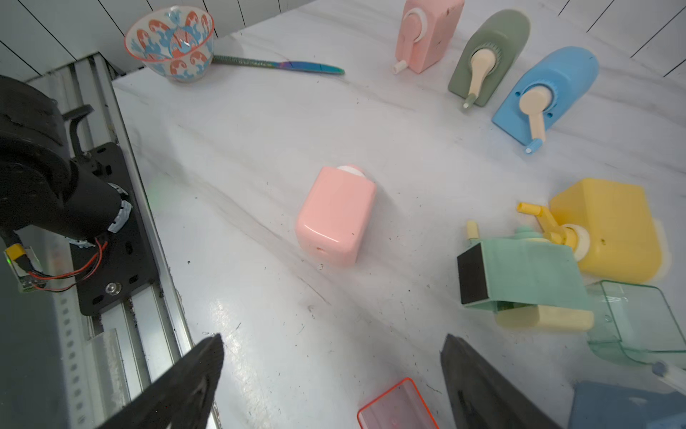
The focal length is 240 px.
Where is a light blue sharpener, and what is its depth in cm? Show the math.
Location: (548, 88)
Edges: (524, 74), (567, 109)
Apparent size = sqrt((567 - 524)^2 + (109 - 74)^2) = 55 px
Real size: about 5.7 cm
Distance from the camera = focal length * real size / apparent size = 240 * 5.7 / 55 = 24.9 cm
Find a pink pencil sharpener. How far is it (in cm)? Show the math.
Location: (334, 213)
Edges: (305, 202), (367, 223)
Apparent size = sqrt((367 - 305)^2 + (223 - 202)^2) = 65 px
Real size: about 5.5 cm
Distance from the camera = focal length * real size / apparent size = 240 * 5.5 / 65 = 20.3 cm
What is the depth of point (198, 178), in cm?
29.7
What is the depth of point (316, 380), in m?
0.21
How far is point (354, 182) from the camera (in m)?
0.21
